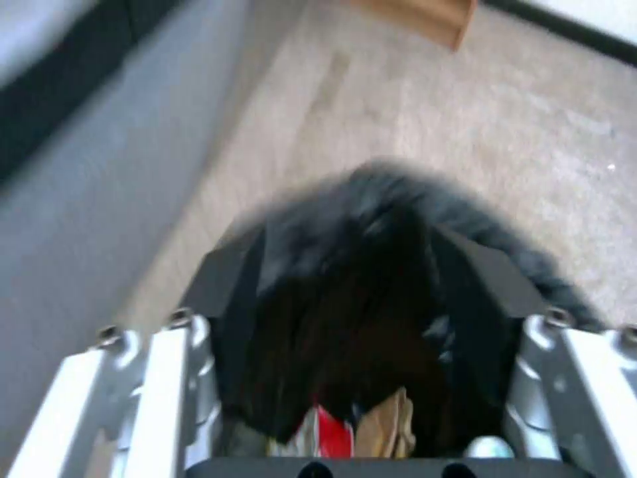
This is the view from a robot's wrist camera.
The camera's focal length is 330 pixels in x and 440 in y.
Along the optical axis, what's the offset from the spot at pixel 43,266 to the spot at pixel 580,79?
1) 1714 millimeters 2) 640 millimeters 3) 1048 millimeters
Answer:
2
Along the optical axis, what's the offset from the spot at pixel 58,54 to the spot at pixel 179,79?
1) 92 millimeters 2) 161 millimeters 3) 53 millimeters 4) 30 millimeters
Answer:
2
Along the optical axis, what's the offset from the spot at pixel 147,308 to the spot at pixel 269,27?
1) 329 millimeters 2) 156 millimeters
Answer:
1
